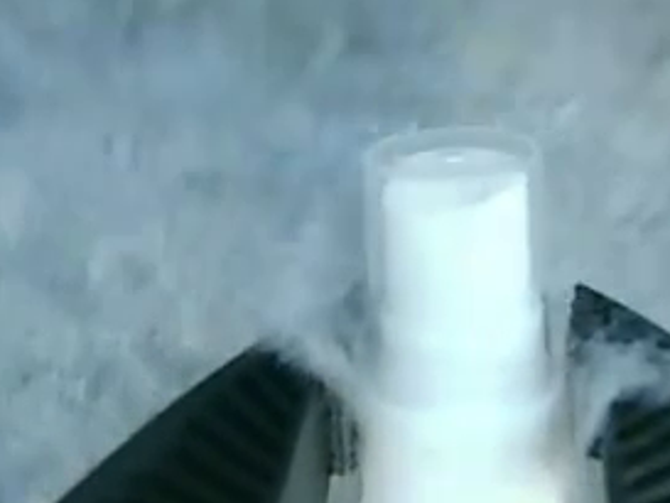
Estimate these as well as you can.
Estimate how far from the lens the spot at (138, 77) is. 14.0 centimetres
i need the depth for the spot at (359, 344) 12.4 centimetres
distance camera the spot at (433, 116) 14.2 centimetres
What's the distance to the spot at (303, 15) from the camera position? 13.8 centimetres
What's the camera depth reading for the spot at (87, 119)? 14.1 centimetres
How far off is the spot at (602, 131) from whoever took this picture? 14.4 centimetres
Along the viewing direction, how far away is the spot at (173, 295)? 14.7 centimetres
